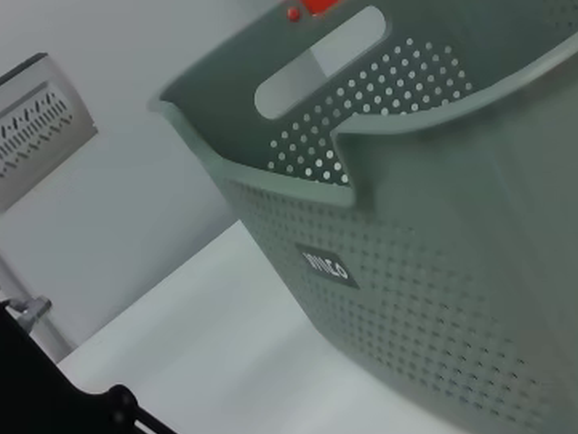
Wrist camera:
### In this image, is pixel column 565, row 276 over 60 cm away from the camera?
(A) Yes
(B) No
B

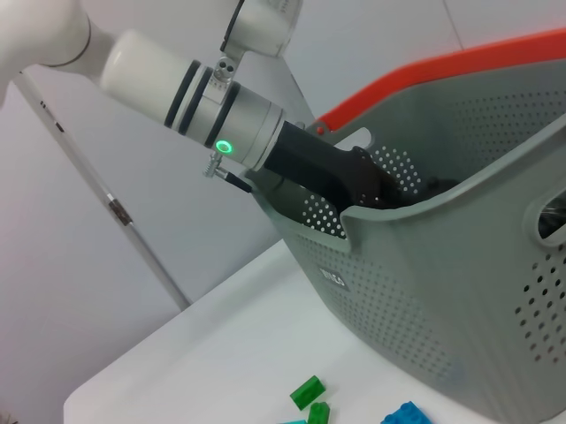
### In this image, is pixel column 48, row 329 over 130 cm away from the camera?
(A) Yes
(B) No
B

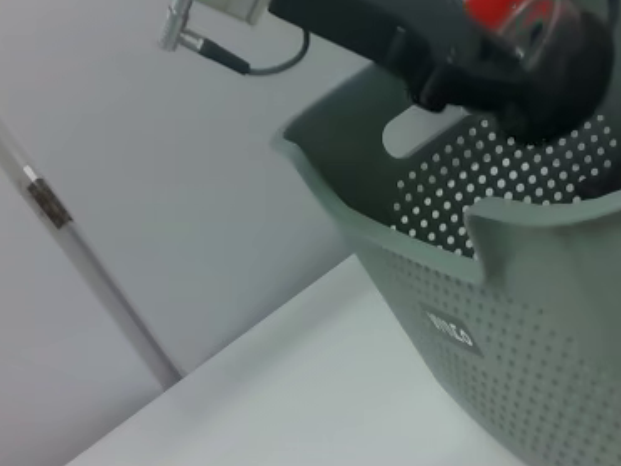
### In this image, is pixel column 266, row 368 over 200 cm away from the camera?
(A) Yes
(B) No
B

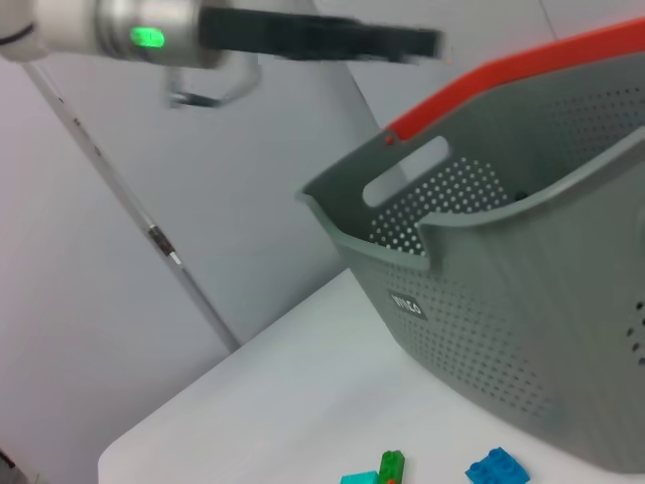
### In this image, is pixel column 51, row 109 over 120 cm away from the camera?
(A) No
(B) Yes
A

